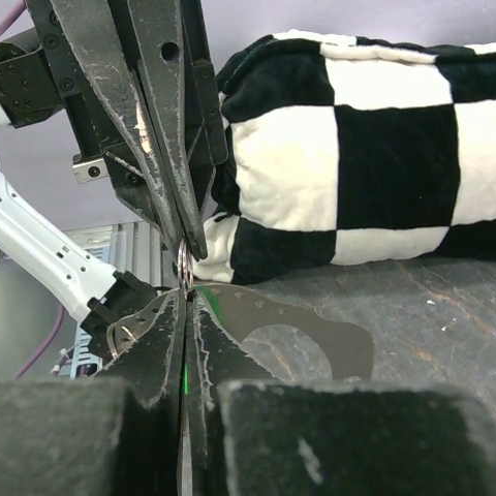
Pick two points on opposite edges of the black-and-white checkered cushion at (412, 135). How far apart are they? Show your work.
Physical span ~ 28.1 cm
Edge pixels: (408, 43), (418, 257)
Span in the image = sqrt((418 - 408)**2 + (257 - 43)**2) = 214 px
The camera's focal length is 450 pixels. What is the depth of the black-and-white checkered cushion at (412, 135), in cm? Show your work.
Distance from the camera = focal length * physical span / span in the image = 450 * 28.1 / 214 = 59.1 cm
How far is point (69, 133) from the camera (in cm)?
71.5
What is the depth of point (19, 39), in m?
0.291
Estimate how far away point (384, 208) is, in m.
0.571
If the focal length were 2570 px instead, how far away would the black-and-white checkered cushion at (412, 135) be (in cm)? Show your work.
Distance from the camera = focal length * physical span / span in the image = 2570 * 28.1 / 214 = 337.5 cm
